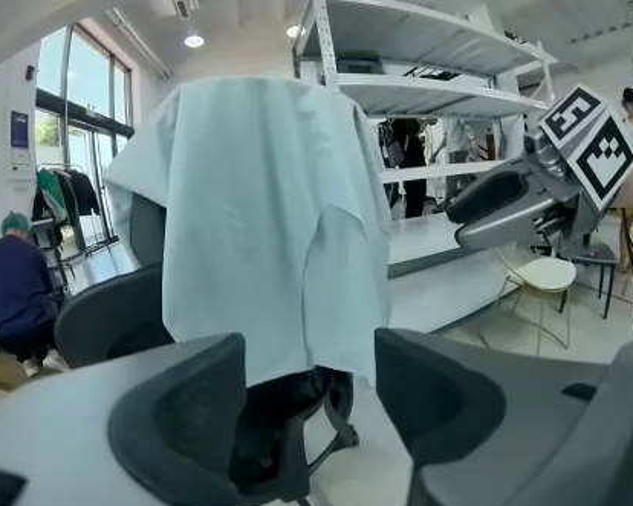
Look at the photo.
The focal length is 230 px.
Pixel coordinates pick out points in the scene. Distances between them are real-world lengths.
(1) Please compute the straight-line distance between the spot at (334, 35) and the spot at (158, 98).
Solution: 699 cm
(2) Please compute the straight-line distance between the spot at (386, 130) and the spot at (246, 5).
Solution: 565 cm
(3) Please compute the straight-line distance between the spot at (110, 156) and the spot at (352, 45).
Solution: 535 cm
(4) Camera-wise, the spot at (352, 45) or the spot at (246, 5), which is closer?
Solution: the spot at (352, 45)
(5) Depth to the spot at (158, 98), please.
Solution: 494 cm
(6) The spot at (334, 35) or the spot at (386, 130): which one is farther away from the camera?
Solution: the spot at (386, 130)
